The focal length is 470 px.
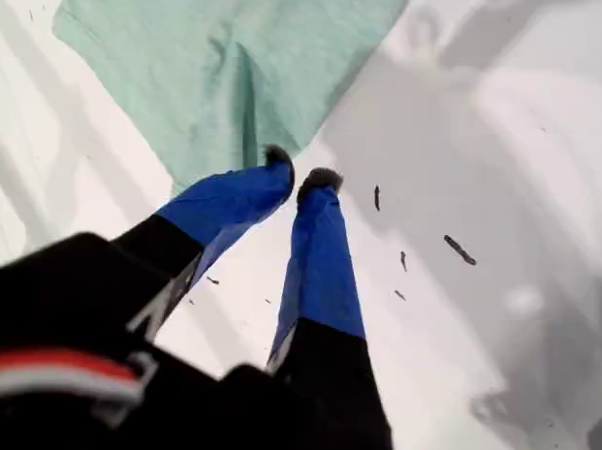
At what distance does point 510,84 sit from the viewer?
0.630 ft

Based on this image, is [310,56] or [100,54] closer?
[310,56]

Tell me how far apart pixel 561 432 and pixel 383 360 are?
9.3 centimetres

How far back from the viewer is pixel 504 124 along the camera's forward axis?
198mm

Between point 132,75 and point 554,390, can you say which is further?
point 132,75

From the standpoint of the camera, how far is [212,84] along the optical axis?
27.6 centimetres

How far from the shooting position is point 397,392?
277 millimetres

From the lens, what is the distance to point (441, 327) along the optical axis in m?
0.246

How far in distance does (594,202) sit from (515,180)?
0.099 ft

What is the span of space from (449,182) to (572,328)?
8.1cm

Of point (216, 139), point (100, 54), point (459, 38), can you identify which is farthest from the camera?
point (100, 54)

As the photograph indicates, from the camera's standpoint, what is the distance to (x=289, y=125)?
0.860 ft

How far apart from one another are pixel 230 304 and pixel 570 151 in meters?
0.255

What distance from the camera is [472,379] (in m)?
0.243

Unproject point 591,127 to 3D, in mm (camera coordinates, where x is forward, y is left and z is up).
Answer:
(178, -108, 36)

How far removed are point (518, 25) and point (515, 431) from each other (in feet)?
0.614

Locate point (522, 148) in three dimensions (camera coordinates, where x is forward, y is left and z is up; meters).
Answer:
(0.196, -0.090, 0.031)

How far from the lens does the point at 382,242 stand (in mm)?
253

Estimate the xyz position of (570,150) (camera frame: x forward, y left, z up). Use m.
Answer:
(0.185, -0.104, 0.029)

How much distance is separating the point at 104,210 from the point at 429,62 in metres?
0.345

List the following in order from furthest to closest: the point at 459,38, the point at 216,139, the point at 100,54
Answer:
the point at 100,54 → the point at 216,139 → the point at 459,38

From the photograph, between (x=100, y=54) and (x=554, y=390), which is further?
(x=100, y=54)

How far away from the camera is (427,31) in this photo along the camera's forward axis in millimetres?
207
